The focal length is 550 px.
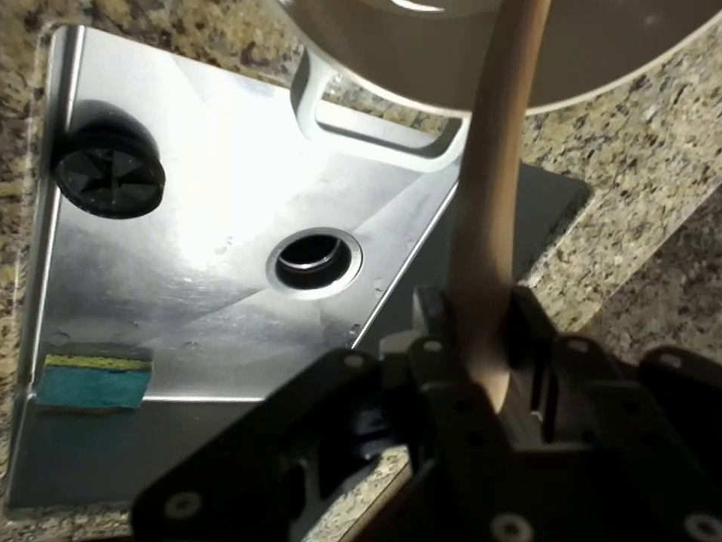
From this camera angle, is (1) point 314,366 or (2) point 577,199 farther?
(2) point 577,199

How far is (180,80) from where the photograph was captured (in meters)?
0.457

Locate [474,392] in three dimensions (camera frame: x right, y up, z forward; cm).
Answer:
(2.1, -2.3, 10.2)

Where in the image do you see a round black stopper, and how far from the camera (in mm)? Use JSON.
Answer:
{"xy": [110, 177], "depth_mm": 476}

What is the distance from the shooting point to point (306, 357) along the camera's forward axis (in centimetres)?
77.1

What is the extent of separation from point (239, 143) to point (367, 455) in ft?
1.427

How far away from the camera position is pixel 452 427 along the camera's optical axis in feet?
0.299

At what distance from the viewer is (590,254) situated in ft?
1.661

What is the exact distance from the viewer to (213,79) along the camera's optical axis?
0.463 metres

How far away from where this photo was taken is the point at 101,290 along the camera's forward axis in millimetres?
591

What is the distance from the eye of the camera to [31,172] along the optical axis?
315mm

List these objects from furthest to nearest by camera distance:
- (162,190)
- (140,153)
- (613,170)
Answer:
(162,190) > (140,153) > (613,170)

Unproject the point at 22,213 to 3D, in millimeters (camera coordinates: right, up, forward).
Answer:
(-198, 34, 330)

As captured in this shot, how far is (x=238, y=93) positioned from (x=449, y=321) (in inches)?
15.39

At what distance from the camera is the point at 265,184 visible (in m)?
0.552

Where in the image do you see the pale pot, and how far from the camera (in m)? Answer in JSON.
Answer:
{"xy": [593, 68], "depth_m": 0.246}

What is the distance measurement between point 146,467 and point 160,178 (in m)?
0.372

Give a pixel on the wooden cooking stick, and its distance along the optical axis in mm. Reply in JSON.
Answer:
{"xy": [492, 165], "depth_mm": 168}

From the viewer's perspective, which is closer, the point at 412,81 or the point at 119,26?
the point at 412,81

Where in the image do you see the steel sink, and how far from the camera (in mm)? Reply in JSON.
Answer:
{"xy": [216, 219], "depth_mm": 566}

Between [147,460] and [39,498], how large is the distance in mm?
118

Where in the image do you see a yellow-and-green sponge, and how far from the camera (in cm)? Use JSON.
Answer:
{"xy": [95, 384], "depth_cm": 65.5}
